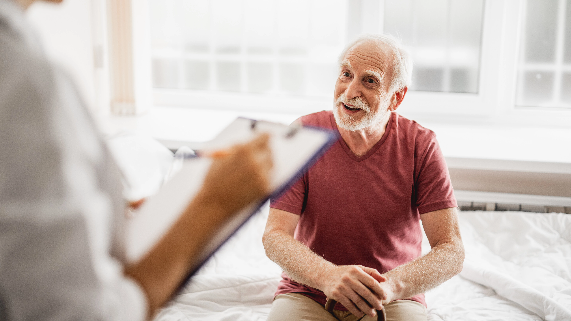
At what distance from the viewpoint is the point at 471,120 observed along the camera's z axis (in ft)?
8.00

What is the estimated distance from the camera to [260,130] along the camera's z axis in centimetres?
57

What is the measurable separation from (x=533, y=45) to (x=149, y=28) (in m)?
2.16

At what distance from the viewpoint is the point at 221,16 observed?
102 inches

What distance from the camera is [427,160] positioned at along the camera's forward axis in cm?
134

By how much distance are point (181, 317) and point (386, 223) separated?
26.9 inches

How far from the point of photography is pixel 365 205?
133cm

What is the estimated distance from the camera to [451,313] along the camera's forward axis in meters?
1.41

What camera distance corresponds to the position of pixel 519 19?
2262 millimetres

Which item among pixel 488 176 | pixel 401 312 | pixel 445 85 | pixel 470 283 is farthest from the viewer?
pixel 445 85

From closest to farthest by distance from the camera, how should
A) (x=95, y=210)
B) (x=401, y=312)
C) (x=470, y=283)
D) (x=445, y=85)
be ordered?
(x=95, y=210) → (x=401, y=312) → (x=470, y=283) → (x=445, y=85)

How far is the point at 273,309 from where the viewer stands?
4.15 feet

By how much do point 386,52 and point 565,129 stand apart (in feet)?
4.89

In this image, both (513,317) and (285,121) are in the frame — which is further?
(285,121)

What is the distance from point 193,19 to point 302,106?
2.75 feet

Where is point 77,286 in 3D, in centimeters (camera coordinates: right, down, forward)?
(-17, 10, 36)

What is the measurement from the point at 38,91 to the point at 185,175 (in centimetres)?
21

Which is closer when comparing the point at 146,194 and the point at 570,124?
the point at 146,194

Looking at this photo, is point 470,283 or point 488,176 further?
point 488,176

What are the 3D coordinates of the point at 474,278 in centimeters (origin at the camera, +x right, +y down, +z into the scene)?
(68, 43, 157)

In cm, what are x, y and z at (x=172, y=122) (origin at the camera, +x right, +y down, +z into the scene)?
(-62, -21, 239)

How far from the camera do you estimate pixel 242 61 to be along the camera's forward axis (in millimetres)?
2625

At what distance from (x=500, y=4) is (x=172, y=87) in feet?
6.32
